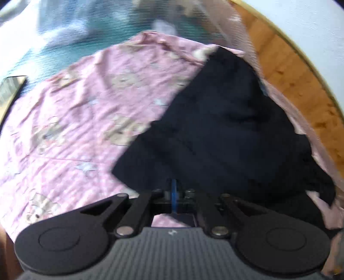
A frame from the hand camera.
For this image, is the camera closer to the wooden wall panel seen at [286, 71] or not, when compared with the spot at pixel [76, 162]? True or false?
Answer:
false
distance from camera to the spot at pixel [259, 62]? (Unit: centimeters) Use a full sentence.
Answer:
From the lens, the spot at pixel [259, 62] is about 48.6 cm away.
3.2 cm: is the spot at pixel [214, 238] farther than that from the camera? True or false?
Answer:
true
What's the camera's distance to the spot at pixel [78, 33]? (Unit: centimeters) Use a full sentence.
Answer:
Seen from the camera, the spot at pixel [78, 33] lies at a depth of 31.1 cm.
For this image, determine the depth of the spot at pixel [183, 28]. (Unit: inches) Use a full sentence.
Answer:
The spot at pixel [183, 28] sits 17.8 in from the camera.
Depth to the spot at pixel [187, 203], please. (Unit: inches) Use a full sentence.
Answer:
The spot at pixel [187, 203] is at a depth of 4.0 in.
